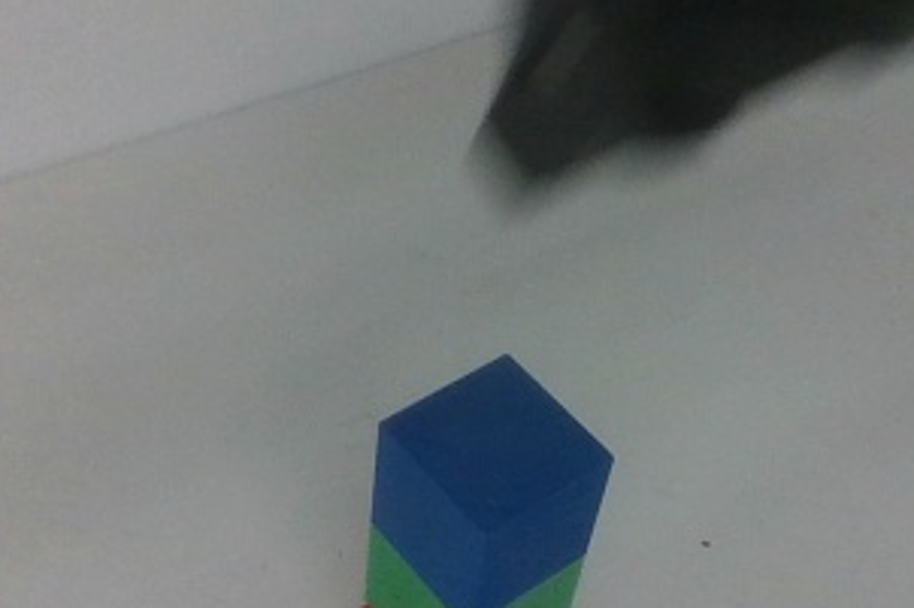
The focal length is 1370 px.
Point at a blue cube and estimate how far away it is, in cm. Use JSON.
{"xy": [488, 479], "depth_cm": 39.4}
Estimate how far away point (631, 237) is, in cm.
70.5
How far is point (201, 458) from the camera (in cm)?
58.6
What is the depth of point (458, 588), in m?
0.41
